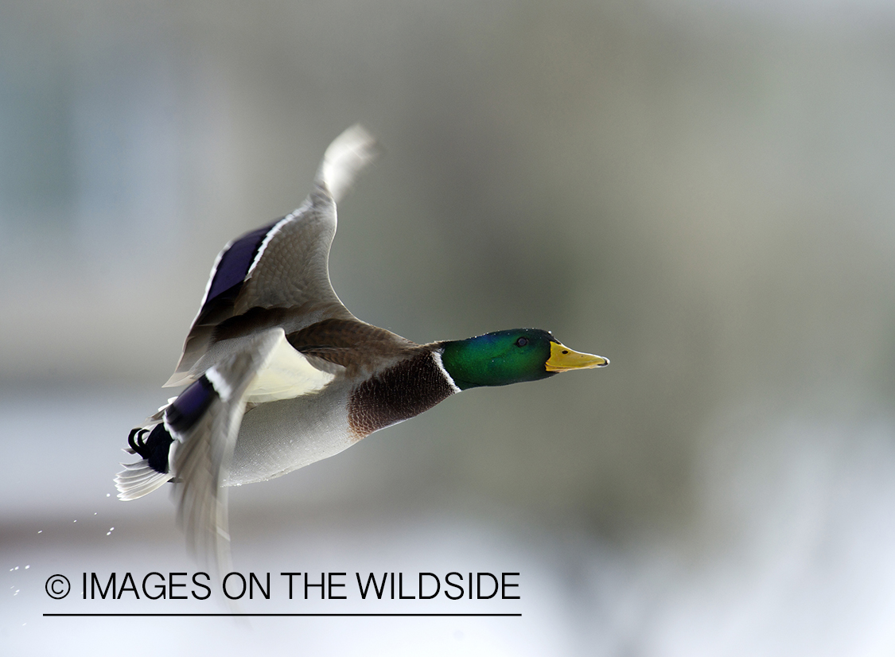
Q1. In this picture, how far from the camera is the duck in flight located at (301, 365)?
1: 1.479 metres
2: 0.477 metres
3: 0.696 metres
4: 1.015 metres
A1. 4: 1.015 metres

